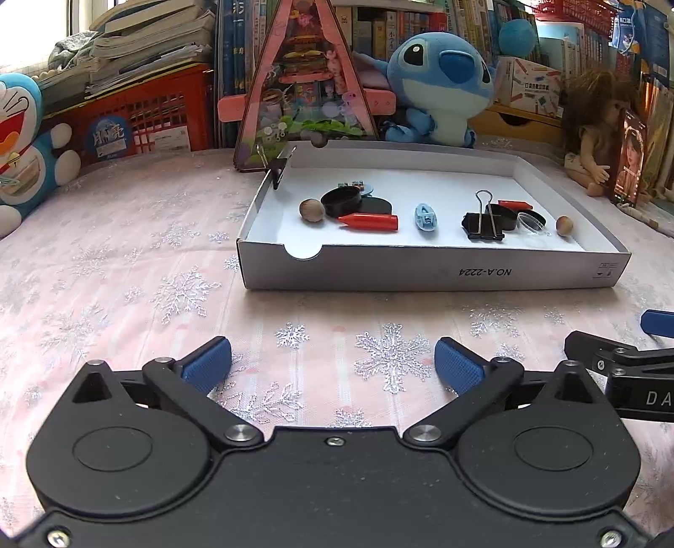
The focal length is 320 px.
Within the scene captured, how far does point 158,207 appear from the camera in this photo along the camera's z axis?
11.19 inches

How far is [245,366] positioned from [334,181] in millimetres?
238

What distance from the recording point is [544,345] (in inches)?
6.05

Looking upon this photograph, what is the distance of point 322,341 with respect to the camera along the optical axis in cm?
16.2

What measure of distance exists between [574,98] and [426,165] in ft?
1.116

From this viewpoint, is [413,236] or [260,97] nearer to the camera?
[413,236]

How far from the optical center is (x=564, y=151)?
45.0 cm

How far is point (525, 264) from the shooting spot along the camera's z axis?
0.176 metres

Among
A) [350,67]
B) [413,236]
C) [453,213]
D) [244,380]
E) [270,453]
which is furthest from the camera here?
[350,67]

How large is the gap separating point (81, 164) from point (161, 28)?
10.93 inches

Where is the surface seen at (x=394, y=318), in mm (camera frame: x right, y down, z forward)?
(34, 30, 174)

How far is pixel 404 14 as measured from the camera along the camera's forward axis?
0.375 m

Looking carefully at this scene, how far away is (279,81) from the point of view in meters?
0.329

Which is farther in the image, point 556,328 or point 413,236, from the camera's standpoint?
point 413,236

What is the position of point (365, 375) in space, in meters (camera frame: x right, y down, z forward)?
(0.015, 0.053, 0.145)

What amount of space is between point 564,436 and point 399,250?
132mm

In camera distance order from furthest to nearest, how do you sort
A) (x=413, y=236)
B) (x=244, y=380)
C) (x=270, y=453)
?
(x=413, y=236) → (x=244, y=380) → (x=270, y=453)

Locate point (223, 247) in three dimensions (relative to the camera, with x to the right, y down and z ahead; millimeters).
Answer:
(-84, -14, 227)

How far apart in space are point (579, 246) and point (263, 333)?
0.293 metres

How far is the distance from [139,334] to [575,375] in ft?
0.686

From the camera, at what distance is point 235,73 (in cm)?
38.6

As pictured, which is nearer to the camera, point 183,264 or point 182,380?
point 182,380

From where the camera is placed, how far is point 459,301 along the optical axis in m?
0.183
